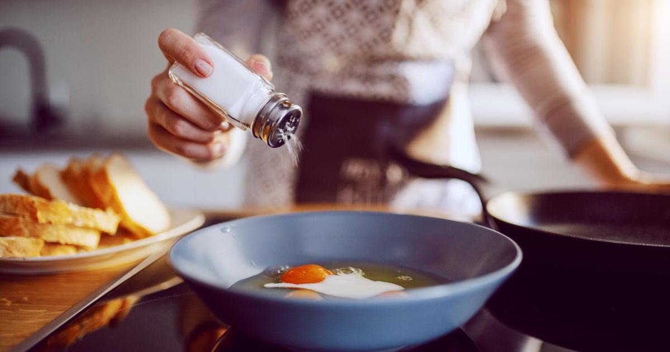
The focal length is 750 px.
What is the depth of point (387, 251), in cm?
52.7
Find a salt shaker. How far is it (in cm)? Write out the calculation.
Pixel: (241, 94)
Endpoints: (175, 62), (295, 132)
Size in the image = √((295 - 175)² + (132 - 62)²) = 139 px
True size ≈ 9.9 cm
Depth = focal length · true size / size in the image = 750 · 9.9 / 139 = 53.4 cm
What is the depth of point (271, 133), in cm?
51.5
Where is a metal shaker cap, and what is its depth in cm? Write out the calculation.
Pixel: (277, 120)
Endpoints: (263, 141), (289, 101)
Size in the image = √((289 - 263)² + (141 - 101)²) = 48 px
True size ≈ 3.3 cm
Depth = focal length · true size / size in the image = 750 · 3.3 / 48 = 51.6 cm
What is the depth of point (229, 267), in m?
0.491
